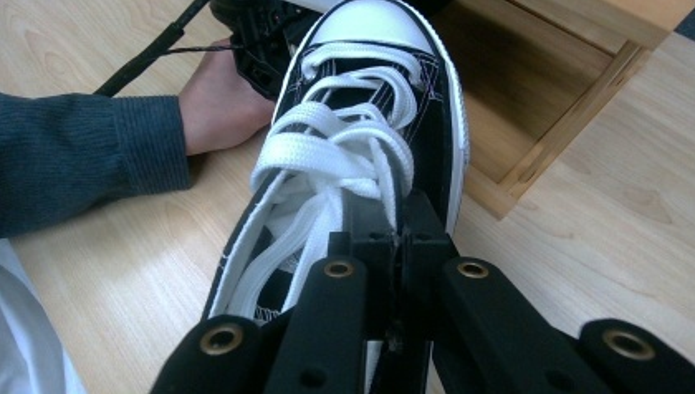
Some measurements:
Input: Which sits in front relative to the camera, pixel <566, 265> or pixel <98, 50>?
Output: Pixel <566, 265>
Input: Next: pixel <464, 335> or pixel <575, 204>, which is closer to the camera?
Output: Pixel <464, 335>
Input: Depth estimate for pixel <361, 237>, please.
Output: 3.2 in
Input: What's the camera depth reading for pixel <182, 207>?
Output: 12.8 in
